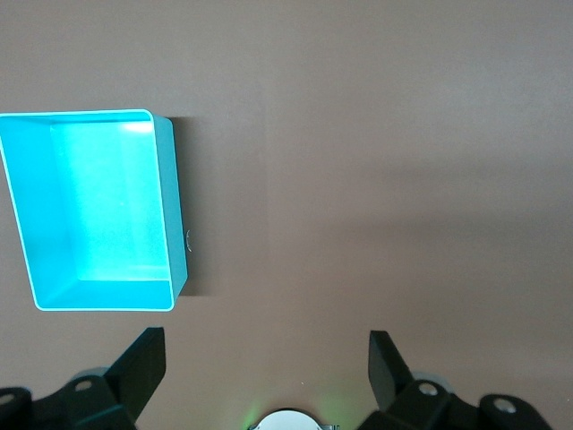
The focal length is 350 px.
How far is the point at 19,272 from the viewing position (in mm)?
677

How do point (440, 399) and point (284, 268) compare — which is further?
point (284, 268)

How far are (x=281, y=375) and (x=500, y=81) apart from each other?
673 millimetres

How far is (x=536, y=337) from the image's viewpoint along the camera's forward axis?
2.194 ft

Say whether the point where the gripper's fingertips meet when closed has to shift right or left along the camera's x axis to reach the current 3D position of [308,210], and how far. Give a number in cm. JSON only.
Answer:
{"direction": "right", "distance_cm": 4.5}

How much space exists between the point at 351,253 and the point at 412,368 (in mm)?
278

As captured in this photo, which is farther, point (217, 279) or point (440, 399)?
point (217, 279)

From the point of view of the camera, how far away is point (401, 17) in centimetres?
54.3

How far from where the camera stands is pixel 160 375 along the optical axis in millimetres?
147

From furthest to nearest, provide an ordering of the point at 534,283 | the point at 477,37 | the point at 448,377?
the point at 448,377 → the point at 534,283 → the point at 477,37

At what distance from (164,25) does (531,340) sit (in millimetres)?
880

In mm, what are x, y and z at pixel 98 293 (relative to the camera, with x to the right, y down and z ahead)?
(-347, 136, 628)

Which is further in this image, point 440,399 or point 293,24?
point 293,24

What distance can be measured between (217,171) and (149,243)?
0.630 feet

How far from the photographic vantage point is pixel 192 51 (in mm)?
567

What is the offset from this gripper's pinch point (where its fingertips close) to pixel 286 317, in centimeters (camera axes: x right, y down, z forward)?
(0.6, 13.1, 51.5)

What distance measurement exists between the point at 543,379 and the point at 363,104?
0.653 metres

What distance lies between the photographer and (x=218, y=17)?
55.3 centimetres

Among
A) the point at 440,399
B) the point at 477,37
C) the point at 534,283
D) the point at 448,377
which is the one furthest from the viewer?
the point at 448,377

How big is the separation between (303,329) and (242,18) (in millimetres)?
564

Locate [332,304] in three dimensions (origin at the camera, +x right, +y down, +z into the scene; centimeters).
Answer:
(8.3, 16.4, 66.8)

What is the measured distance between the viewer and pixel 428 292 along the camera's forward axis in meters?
0.655

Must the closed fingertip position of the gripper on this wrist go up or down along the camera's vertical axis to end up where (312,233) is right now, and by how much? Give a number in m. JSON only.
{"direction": "up", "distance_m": 0.036}

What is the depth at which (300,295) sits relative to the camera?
2.186 feet

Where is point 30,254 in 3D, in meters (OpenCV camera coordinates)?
(-0.431, 0.060, 0.573)

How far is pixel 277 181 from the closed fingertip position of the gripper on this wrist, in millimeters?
468

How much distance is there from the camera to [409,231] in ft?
2.059
